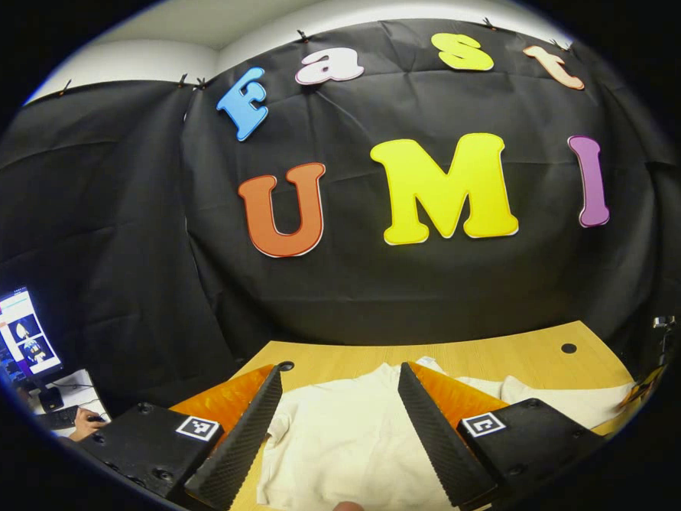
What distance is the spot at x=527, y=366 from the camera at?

416 mm

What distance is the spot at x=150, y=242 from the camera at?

676 mm

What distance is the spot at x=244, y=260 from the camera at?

760 mm

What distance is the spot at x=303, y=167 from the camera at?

650 mm

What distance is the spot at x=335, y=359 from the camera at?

627 mm

